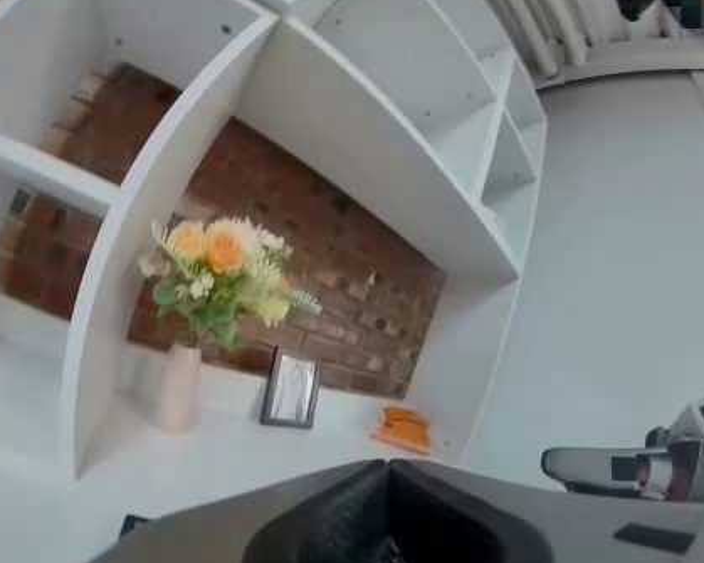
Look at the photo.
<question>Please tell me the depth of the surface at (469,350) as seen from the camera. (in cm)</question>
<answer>59.4</answer>
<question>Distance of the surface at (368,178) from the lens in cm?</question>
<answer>48.1</answer>
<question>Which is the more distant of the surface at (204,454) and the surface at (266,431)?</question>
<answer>surface at (266,431)</answer>
